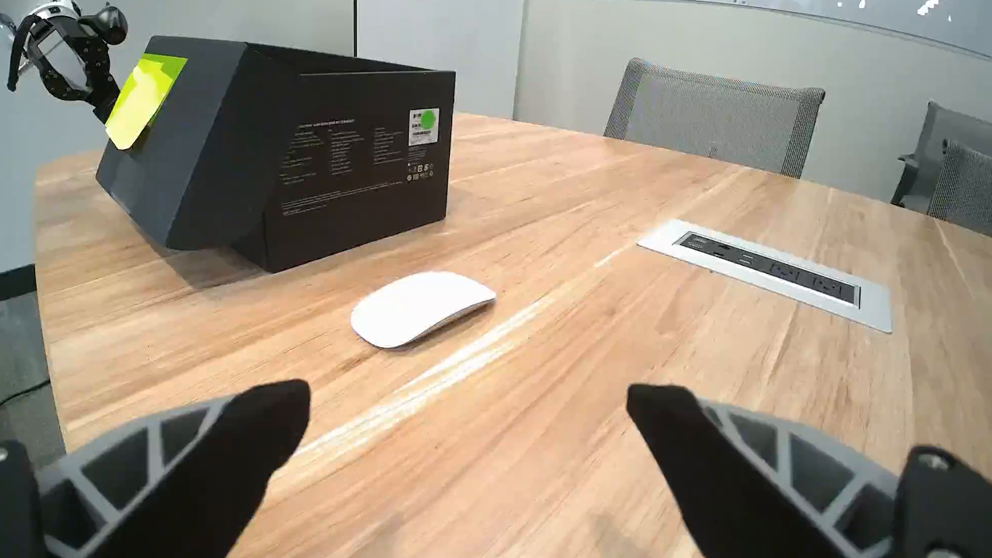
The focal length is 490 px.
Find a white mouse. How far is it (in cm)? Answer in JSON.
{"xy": [426, 301], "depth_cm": 34.1}
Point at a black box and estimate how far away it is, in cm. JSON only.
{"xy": [291, 158], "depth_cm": 37.8}
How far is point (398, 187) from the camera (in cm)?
47.2
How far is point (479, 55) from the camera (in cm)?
263.4
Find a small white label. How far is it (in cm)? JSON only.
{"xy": [426, 116], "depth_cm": 47.0}
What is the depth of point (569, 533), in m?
0.20
